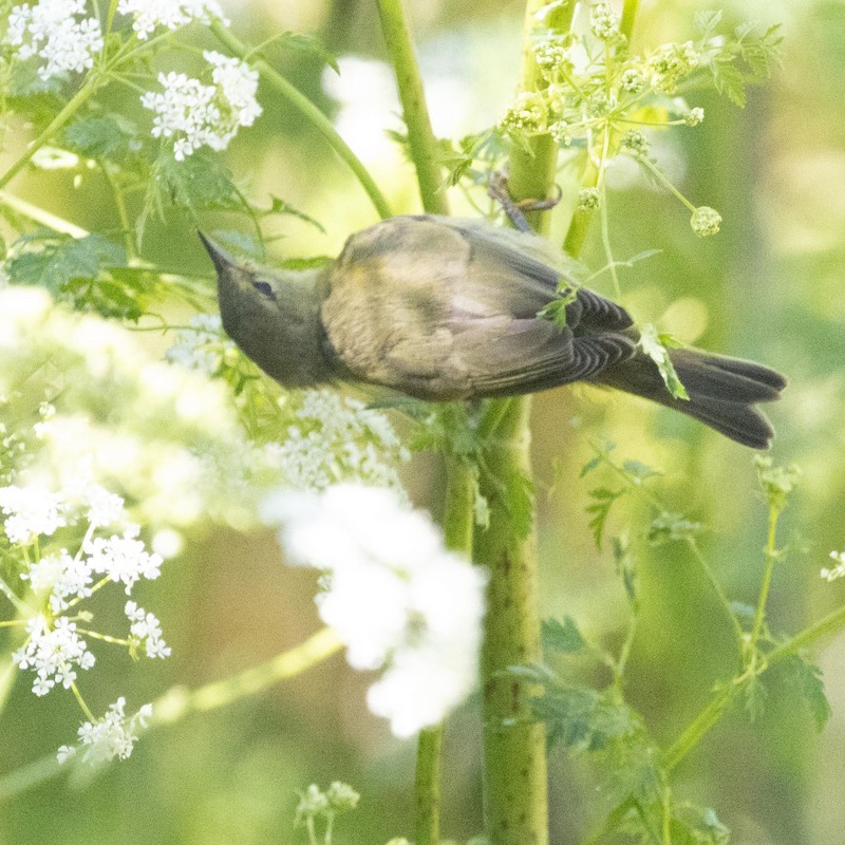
Question: Quick one: the white flower cluster @ (388,596) nearer the lens than the small bird @ (464,327)? Yes or no?
Answer: Yes

Question: Does pixel (67,585) or pixel (503,305) sit farther from the camera?
Answer: Pixel (503,305)

Question: Please report the distance between the lens and pixel (418,285). Answer in centimetres. Round it.
Answer: 44 cm

Question: From the viewpoint of this shot, is pixel (418,720) under 50 cm away? Yes or no?
Answer: Yes

